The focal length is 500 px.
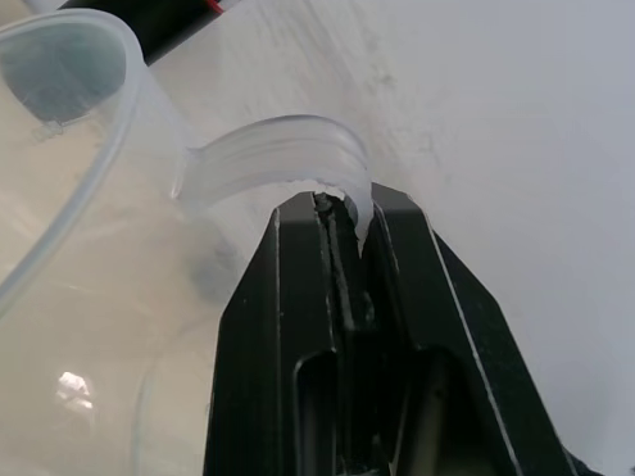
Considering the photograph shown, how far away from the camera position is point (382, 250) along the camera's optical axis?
0.224 feet

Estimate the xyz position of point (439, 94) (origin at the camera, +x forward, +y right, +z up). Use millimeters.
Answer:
(636, 151, 179)

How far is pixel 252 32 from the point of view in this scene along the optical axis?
1.894ft

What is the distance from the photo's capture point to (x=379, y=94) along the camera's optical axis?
62.8 cm

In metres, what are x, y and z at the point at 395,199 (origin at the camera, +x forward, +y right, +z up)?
(0.077, 0.012, 0.006)

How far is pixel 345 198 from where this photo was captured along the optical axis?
0.258ft

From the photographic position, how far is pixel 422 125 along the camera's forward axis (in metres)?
0.651

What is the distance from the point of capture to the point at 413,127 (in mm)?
651

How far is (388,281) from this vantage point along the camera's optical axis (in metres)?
0.065

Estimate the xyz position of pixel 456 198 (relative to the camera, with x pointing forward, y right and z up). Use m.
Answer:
(0.702, 0.188, 0.055)

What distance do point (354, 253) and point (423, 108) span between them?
0.606m

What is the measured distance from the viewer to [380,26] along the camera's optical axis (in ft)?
1.937

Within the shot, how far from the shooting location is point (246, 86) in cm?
60.6
